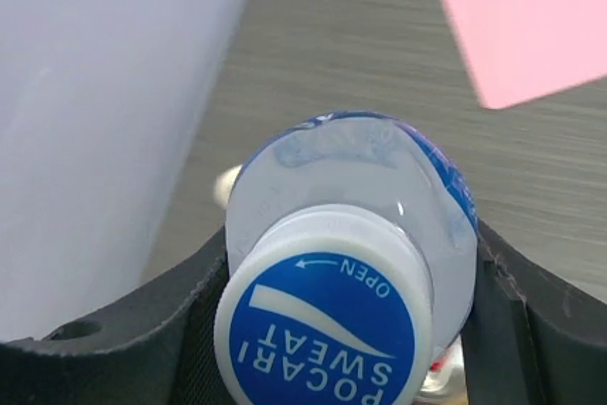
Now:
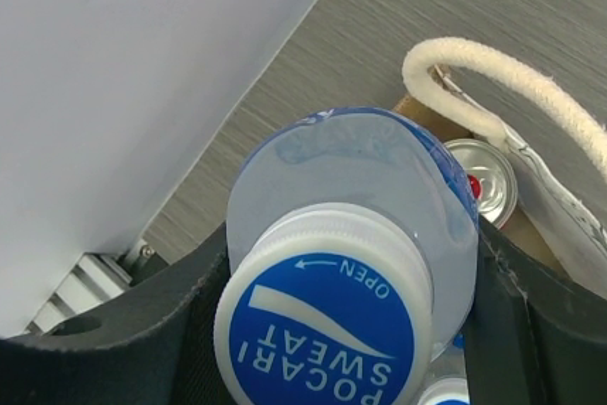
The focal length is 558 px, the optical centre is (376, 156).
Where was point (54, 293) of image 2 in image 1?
out of view
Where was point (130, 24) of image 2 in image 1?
[22, 241]
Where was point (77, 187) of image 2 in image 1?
hidden
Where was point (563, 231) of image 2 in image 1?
hidden
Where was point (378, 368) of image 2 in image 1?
moved
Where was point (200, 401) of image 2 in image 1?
on the gripper
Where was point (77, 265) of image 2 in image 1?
out of view
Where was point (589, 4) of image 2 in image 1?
[381, 99]
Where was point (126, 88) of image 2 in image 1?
[33, 294]
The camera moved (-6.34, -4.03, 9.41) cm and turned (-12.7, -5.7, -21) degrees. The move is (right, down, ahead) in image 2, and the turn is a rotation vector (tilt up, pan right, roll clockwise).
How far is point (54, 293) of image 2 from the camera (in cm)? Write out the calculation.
Same point in image 1: out of view, so can't triangulate
Depth ≈ 45.8 cm
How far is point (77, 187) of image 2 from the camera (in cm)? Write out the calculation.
Same point in image 1: hidden, so can't triangulate
Depth ≈ 39.6 cm
